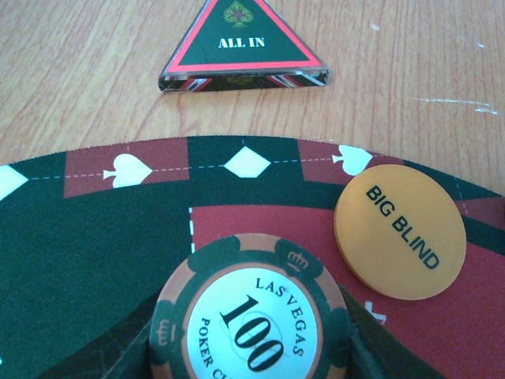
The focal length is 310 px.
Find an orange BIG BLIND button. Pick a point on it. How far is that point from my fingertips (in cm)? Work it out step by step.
Where the fingertips would meet: at (256, 293), depth ≈ 9.6 cm
Orange BIG BLIND button: at (400, 234), depth ≈ 10.9 cm
Ahead = object depth − fingertip depth = 10.9 − 9.6 = 1.3 cm
Right of the fingertips ≈ 5.1 cm
Down from the fingertips ≈ -1.6 cm
Distance = √(ahead² + right² + down²) = √(1.3² + 5.1² + (-1.6)²) = 5.5 cm
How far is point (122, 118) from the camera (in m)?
0.117
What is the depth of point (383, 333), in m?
0.063
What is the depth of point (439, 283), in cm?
10.5
